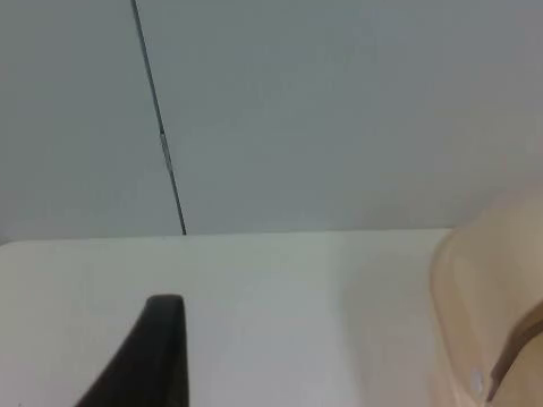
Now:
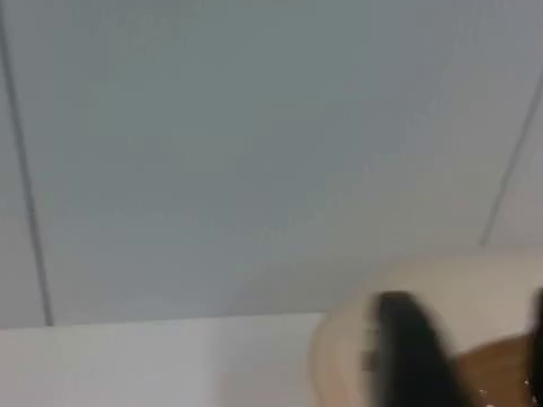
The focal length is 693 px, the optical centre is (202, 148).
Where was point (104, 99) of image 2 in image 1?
[224, 29]
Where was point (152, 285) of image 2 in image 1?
[274, 199]
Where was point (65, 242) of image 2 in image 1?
[192, 160]
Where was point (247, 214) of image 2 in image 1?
[366, 134]
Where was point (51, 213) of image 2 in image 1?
[179, 135]
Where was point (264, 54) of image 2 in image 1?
out of view
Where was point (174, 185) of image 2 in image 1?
[292, 108]
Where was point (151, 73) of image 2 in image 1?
[268, 2]
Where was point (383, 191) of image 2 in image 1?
[509, 108]
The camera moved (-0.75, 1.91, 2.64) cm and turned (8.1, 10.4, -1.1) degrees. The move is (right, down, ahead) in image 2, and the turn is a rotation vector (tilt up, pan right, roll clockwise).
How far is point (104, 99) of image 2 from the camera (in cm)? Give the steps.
Same point in image 1: (224, 29)
Lens distortion: small
Without the rotation = (224, 29) rotated by (-8.1, -10.4, 1.1) degrees = (99, 127)
Disparity in y = 127 - 99 = 28 px
Pixels from centre = 127 - 148 = -21 px
Depth = (focal length · move down - pixels from centre · move ahead) / disparity = (693 · 1.91 - (-21) · 2.64) / 28 = (1323.63 - (-55.44)) / 28 = 1379.07 / 28 = 49.3 cm
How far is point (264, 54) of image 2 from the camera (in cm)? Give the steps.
Same point in image 1: out of view, so can't triangulate
Depth ≈ 48.1 cm
